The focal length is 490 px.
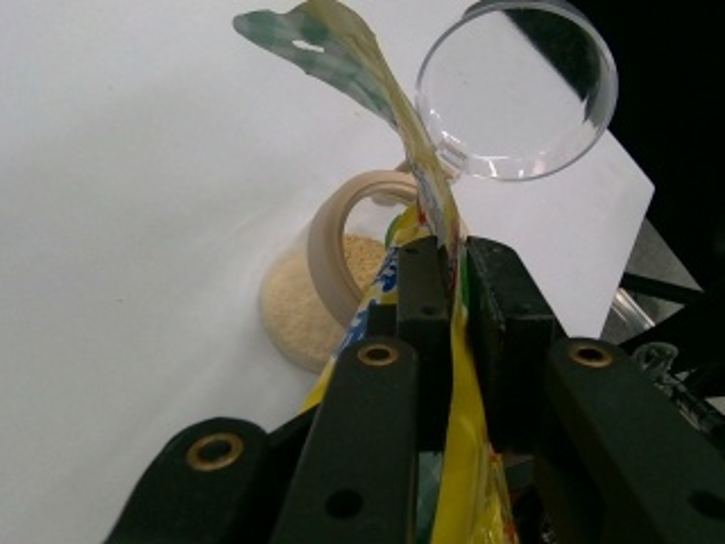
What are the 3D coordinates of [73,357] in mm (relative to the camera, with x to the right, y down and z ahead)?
(-128, 38, 230)

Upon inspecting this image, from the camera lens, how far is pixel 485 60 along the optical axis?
192 mm

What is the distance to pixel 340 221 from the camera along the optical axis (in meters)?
0.204

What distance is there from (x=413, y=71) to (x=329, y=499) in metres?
0.389

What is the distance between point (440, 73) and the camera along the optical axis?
0.647ft

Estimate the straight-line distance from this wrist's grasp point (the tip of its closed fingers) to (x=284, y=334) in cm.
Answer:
16.4

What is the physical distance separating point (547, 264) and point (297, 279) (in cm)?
21.6

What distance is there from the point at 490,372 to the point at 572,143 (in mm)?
157

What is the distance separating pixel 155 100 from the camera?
11.28 inches

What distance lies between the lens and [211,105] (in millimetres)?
302

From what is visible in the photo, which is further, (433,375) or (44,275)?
(44,275)

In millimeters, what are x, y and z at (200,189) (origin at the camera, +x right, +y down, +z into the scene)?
(-89, -46, 281)

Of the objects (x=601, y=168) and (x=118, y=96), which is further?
(x=601, y=168)

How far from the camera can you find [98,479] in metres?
0.219

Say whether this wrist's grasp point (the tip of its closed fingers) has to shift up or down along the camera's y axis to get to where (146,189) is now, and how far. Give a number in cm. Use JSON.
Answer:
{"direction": "up", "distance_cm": 4.6}

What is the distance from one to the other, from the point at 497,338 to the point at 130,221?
0.756ft

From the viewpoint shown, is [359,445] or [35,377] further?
[35,377]

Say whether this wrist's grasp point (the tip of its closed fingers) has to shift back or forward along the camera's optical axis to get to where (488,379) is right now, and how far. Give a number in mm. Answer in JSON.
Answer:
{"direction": "back", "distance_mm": 27}

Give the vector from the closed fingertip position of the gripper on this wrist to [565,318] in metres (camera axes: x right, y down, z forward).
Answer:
(0.142, 0.035, 0.269)

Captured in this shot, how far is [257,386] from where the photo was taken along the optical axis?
26.0 centimetres

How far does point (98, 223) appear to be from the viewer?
9.92 inches

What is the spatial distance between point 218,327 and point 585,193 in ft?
1.144

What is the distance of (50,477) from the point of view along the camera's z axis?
21.2 centimetres

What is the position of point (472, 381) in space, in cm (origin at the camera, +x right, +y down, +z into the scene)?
(2.0, 2.0, 8.8)

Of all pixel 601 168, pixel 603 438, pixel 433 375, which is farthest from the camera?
pixel 601 168

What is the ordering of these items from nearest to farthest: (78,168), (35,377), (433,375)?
(433,375) < (35,377) < (78,168)

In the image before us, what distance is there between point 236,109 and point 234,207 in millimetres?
66
